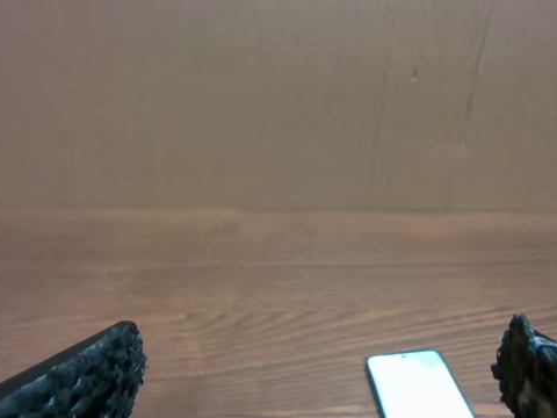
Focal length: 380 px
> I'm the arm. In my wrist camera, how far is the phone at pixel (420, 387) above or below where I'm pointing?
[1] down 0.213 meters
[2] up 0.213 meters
1
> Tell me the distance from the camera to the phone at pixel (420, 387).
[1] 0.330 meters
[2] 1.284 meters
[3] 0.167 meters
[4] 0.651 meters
1
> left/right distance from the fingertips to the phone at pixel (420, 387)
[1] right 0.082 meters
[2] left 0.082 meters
1
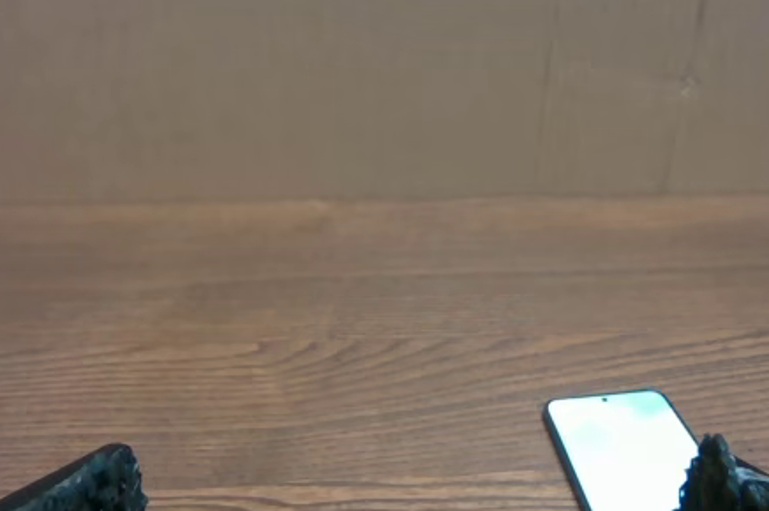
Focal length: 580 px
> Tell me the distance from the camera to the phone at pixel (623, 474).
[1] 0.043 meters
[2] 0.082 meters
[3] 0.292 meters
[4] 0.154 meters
3
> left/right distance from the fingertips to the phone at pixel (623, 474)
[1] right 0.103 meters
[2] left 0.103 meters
1
